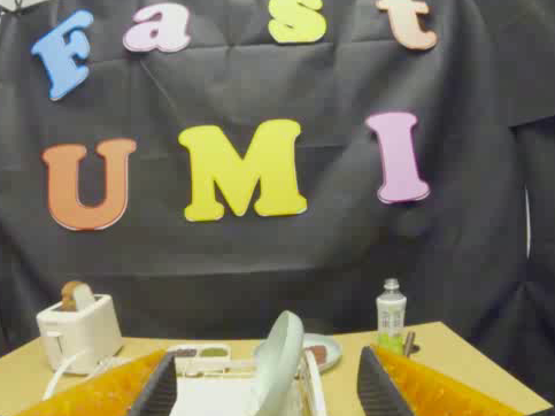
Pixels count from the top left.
**delta depth the small white basket at pixel [205, 359] vs the white toaster at pixel [78, 330], in meters? Number only.**
0.104

**The small dish at pixel [330, 347] — depth, in meters? Number only.**
0.767

**The white dish rack at pixel [220, 415] — depth, in meters? Number only.**
0.510

**Do you think the bottle at pixel [391, 315] or pixel [510, 75] is closer to the camera?**
bottle at pixel [391, 315]

**Along the viewing direction, how far away is pixel [336, 289], in meters? Number only.**
1.007

**How far into the scene is pixel [147, 29], counting from the camera, in meters? Number only.**
1.011

**Say which is more distant from the camera: pixel [333, 385] or pixel [177, 20].**
pixel [177, 20]

**For this image, determine the depth of pixel [251, 79]. Measure in meters. Number only.**
1.032

